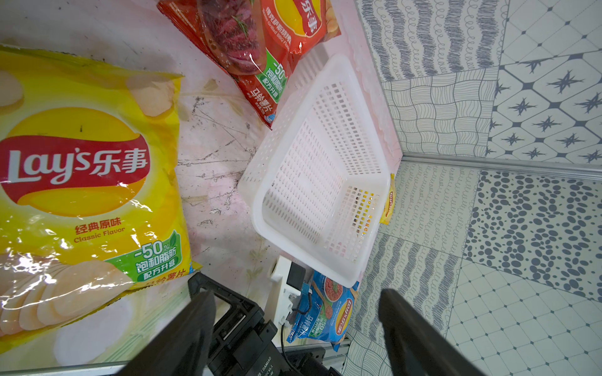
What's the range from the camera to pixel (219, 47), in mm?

234

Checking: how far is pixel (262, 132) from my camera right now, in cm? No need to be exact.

35

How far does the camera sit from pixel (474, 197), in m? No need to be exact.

0.75

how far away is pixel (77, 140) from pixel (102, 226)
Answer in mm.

63

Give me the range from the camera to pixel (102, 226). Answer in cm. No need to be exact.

17

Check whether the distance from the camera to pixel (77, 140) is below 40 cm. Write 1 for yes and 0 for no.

1

